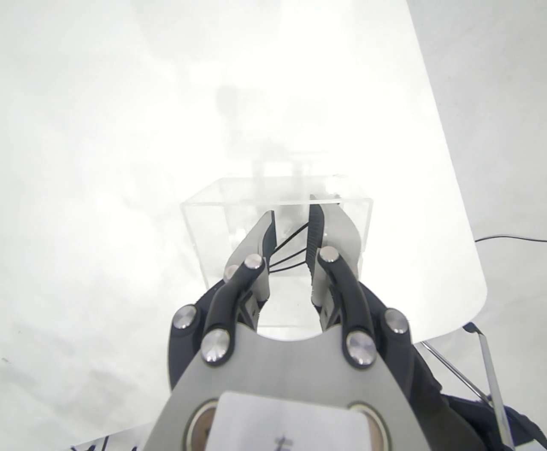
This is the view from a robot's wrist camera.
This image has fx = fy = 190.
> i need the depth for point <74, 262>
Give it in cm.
16.5 cm
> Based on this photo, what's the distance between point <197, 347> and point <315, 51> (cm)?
13.9 cm
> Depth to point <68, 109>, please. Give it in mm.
114 mm
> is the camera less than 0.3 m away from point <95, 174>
yes
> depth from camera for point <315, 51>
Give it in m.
0.098 m
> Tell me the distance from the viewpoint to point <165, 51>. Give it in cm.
10.1 cm
